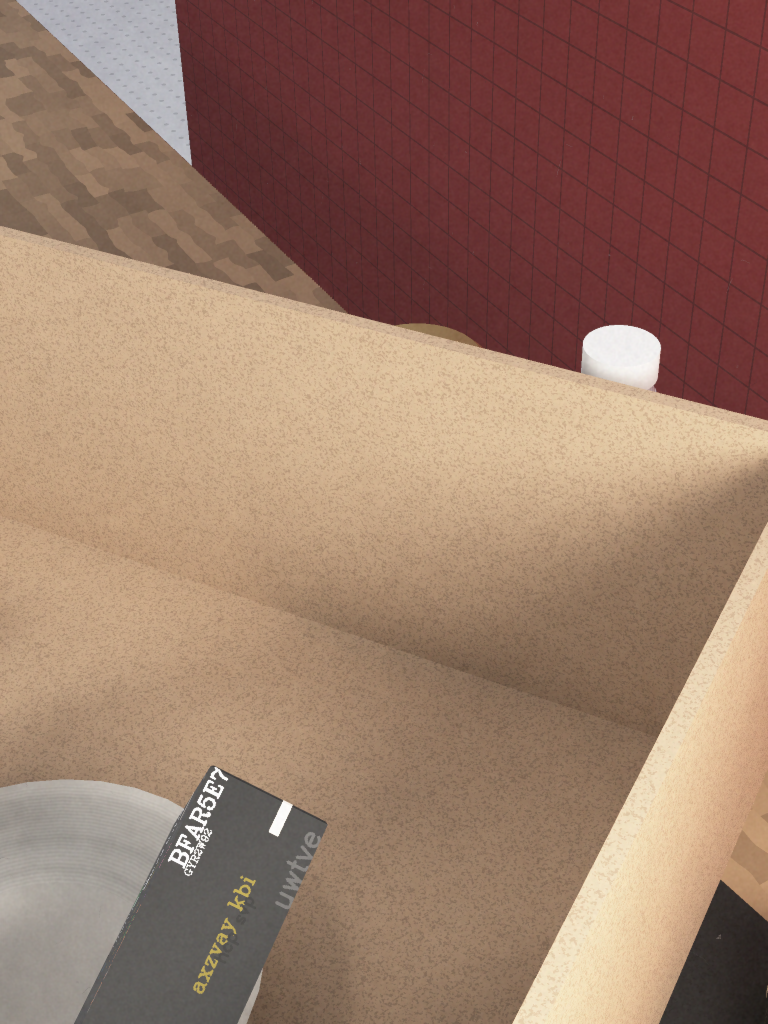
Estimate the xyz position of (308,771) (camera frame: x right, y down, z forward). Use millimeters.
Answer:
(-31, 108, 662)

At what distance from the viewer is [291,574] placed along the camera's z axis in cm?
72.2

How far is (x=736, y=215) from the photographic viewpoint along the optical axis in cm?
88.6

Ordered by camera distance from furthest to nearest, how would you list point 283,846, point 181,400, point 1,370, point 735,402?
point 735,402, point 1,370, point 181,400, point 283,846

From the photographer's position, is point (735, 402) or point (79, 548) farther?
point (735, 402)

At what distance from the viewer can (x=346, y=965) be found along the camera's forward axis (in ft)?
1.923

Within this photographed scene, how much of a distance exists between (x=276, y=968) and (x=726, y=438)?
25.4 cm

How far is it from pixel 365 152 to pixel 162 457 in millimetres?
621

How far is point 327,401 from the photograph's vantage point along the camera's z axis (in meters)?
0.650

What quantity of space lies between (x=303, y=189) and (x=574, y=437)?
857mm

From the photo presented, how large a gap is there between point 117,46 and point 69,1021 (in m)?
3.238

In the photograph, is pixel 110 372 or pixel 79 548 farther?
pixel 79 548

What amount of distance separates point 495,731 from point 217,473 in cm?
16.7

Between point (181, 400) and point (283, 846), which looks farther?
point (181, 400)

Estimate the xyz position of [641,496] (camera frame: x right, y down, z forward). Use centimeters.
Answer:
(9.8, -0.6, 60.3)

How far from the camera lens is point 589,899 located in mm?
403

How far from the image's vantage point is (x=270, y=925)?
45.0 cm

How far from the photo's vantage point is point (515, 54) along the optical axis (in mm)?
1032

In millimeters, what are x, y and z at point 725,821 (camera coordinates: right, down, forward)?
(125, 113, 582)

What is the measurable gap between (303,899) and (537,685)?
146mm

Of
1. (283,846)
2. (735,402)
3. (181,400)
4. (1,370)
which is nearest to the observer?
(283,846)

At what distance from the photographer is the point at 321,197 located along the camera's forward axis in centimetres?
137.8

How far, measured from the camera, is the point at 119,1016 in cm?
43.1
